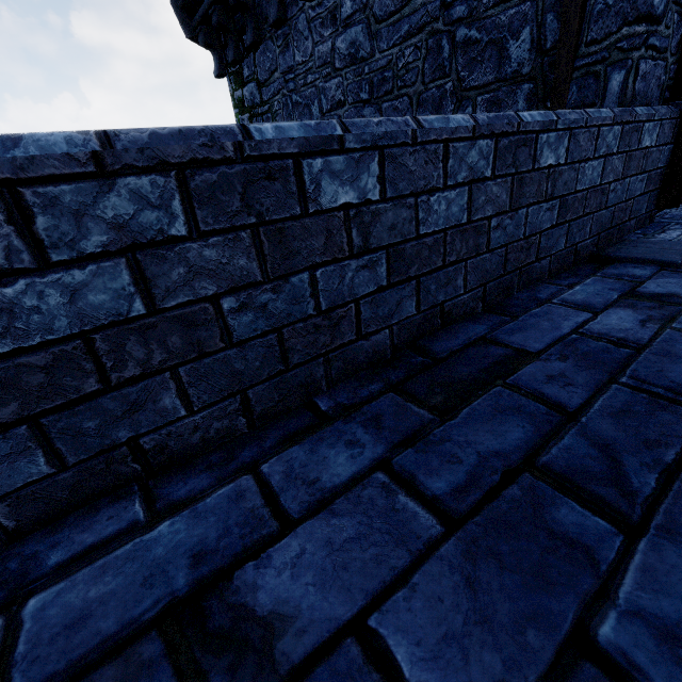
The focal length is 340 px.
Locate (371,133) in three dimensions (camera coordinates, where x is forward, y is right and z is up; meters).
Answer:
(1.26, 0.11, 0.77)

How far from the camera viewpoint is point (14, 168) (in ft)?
2.51

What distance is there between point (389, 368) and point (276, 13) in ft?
21.7

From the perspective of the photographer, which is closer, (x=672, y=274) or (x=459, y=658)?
(x=459, y=658)

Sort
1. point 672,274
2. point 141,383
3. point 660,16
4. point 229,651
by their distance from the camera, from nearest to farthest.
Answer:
point 229,651 → point 141,383 → point 672,274 → point 660,16

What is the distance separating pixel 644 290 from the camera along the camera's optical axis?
2088 mm

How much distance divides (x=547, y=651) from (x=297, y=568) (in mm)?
538

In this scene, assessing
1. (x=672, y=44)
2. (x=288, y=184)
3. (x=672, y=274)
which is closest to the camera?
(x=288, y=184)

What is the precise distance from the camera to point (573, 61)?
2.70m

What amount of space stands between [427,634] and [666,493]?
2.39ft

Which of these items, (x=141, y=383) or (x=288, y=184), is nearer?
(x=141, y=383)

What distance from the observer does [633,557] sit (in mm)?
768

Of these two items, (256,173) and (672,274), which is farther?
(672,274)

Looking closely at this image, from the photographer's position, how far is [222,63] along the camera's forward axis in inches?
302

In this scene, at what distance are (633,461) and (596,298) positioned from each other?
1.34m

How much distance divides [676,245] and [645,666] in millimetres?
3164

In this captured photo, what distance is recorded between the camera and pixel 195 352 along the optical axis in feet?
3.70

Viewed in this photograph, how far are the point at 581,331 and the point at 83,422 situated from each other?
209cm

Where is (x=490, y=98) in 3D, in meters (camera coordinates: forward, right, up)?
(3.46, 1.52, 2.46)

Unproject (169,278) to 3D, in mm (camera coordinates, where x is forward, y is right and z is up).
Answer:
(1017, -510, 186)

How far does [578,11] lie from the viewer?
2.57 m

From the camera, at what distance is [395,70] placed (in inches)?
167

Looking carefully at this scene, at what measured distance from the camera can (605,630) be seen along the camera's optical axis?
0.66 metres
